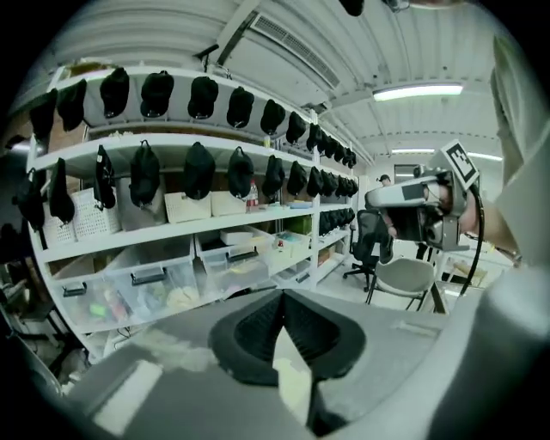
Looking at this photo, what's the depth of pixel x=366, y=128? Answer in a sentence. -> It's 199.8 centimetres away.
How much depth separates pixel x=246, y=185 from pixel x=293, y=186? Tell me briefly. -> 23.5 centimetres more distance.
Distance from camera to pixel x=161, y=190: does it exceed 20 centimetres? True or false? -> true
